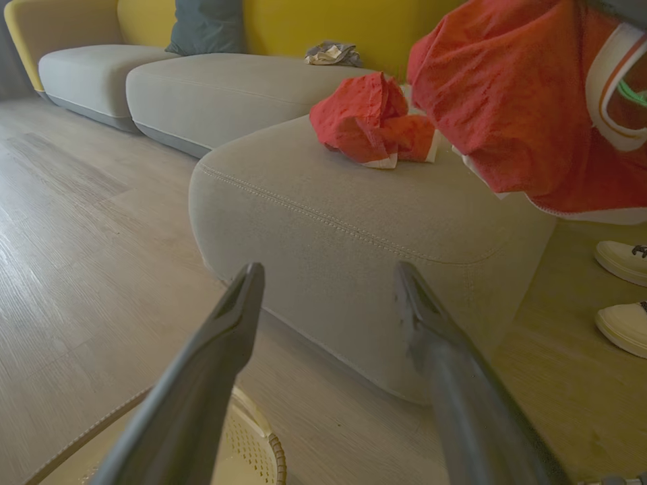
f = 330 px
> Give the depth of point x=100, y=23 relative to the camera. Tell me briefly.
Measured from the camera, point x=100, y=23 is 81.0 inches away.
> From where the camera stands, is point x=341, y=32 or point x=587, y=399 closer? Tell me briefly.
Of point x=341, y=32 and point x=587, y=399, the shallower in depth is point x=587, y=399.
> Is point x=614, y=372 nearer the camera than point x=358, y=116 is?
No.
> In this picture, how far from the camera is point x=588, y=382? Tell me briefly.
Measured from the camera, point x=588, y=382 is 23.2 inches away.
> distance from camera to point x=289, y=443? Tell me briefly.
Measured from the camera, point x=289, y=443 is 20.7 inches away.
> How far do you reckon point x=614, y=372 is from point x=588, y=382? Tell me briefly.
The distance from point x=614, y=372 to point x=588, y=382 is 2.7 inches.
